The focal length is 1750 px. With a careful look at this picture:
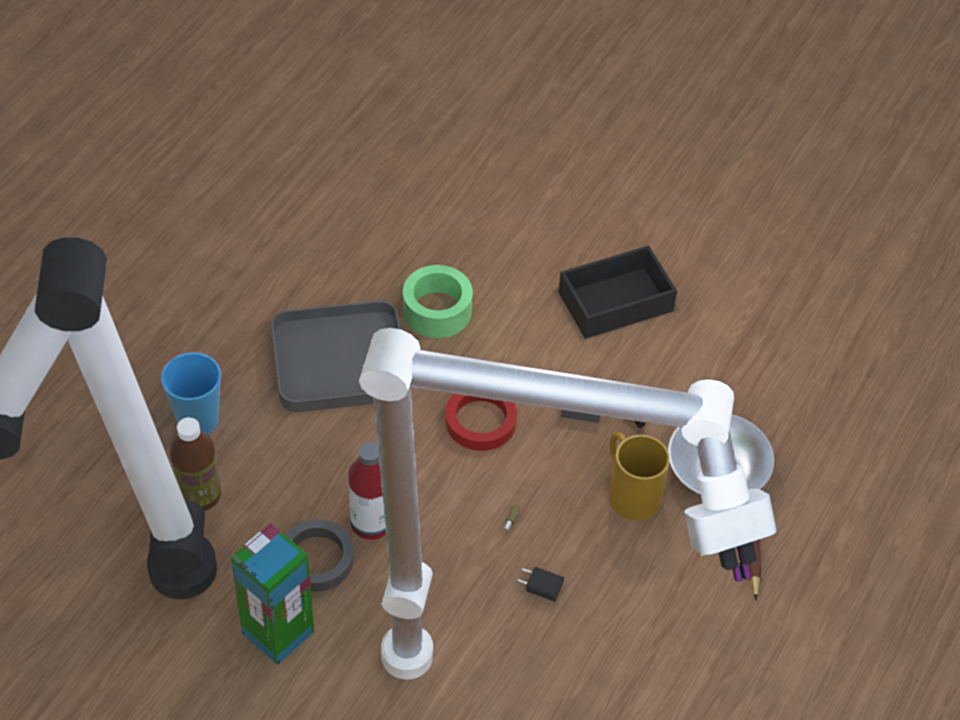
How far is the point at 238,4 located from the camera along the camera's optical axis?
3.173 m

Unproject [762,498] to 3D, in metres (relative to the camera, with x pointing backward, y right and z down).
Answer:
(-2.025, 0.327, 0.160)

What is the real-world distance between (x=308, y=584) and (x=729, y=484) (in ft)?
1.987

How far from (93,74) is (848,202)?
4.316 ft

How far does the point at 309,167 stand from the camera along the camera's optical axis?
9.622 feet

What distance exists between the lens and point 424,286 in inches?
108.46

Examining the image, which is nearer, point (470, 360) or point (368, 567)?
point (470, 360)

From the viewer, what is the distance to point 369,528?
97.23 inches

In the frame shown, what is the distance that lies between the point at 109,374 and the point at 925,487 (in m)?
1.226

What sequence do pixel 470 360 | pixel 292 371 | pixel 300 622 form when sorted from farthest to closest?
pixel 292 371
pixel 300 622
pixel 470 360

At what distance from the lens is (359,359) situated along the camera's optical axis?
2686 mm

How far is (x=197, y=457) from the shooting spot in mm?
2417

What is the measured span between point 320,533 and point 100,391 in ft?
1.697

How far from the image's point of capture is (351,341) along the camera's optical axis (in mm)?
2707

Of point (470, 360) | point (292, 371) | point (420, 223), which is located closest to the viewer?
point (470, 360)

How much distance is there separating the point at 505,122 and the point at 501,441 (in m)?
0.677

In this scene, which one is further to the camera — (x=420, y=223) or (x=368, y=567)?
(x=420, y=223)

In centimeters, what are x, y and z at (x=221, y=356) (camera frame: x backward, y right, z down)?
(-268.4, -39.6, -0.5)

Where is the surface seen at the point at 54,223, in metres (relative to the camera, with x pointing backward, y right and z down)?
(-2.837, -0.689, -0.221)

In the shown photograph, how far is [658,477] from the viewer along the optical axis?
245.2 cm

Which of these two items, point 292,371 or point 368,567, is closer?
point 368,567

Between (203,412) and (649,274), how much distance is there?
0.754m

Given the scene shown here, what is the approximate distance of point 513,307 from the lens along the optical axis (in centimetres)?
276.3
